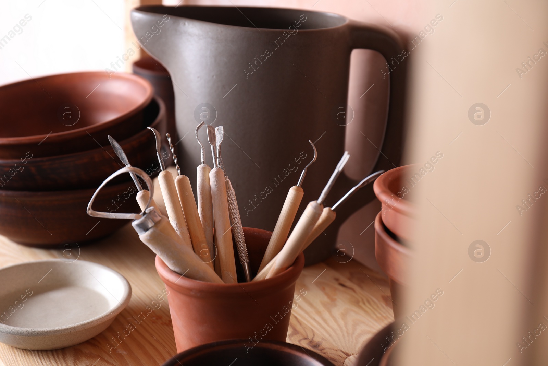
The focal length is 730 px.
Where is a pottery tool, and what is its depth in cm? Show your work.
Position in the image: (221, 216)
Edge pixels: (210, 126), (229, 282)
Size in pixels = sqrt((229 - 210)^2 + (282 - 126)^2) = 157 px
Physical size: about 11.1 cm
Depth = focal length * physical size / size in pixels = 730 * 11.1 / 157 = 51.6 cm
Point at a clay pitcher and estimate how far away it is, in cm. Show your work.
Position in the image: (271, 98)
Edge pixels: (144, 6), (374, 197)
Size in pixels = sqrt((374 - 144)^2 + (197 - 6)^2) = 299 px
Physical size: about 27.4 cm
Depth = focal length * physical size / size in pixels = 730 * 27.4 / 299 = 66.9 cm
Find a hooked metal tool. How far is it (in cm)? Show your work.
Position in the image: (206, 201)
Edge pixels: (198, 124), (217, 273)
Size in pixels = sqrt((217 - 198)^2 + (273 - 124)^2) = 150 px
Physical size: about 10.8 cm
Depth = focal length * physical size / size in pixels = 730 * 10.8 / 150 = 52.6 cm
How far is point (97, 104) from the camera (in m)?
0.86
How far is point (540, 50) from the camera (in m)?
0.29
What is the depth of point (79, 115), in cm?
86.3
